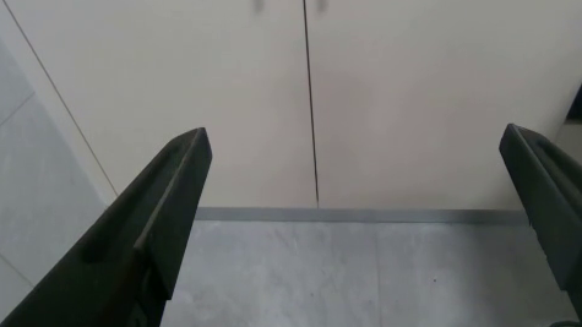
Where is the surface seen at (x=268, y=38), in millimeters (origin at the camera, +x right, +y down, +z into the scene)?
(-29, -175, 564)

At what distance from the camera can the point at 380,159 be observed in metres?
0.712

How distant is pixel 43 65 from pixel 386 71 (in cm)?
51.4

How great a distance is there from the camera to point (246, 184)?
0.789 metres

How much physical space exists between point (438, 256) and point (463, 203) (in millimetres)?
135

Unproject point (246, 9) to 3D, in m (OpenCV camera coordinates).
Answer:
(-0.057, -0.206, 0.537)

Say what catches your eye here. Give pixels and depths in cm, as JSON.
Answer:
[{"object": "cabinet doors", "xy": [299, 44], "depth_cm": 56.7}]

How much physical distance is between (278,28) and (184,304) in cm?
56.6

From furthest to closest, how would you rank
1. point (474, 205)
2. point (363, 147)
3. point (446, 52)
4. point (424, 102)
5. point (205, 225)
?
point (205, 225) → point (474, 205) → point (363, 147) → point (424, 102) → point (446, 52)

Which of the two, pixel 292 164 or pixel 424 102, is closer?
pixel 424 102

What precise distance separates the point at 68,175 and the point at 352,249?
56.7cm

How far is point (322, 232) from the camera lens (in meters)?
0.902

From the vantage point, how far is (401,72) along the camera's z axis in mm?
581

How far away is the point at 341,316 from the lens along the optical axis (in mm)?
764

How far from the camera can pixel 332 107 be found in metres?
0.639

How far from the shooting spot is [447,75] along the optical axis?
57.6 centimetres

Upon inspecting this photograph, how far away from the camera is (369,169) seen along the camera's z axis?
2.403ft

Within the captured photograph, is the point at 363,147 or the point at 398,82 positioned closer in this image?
the point at 398,82
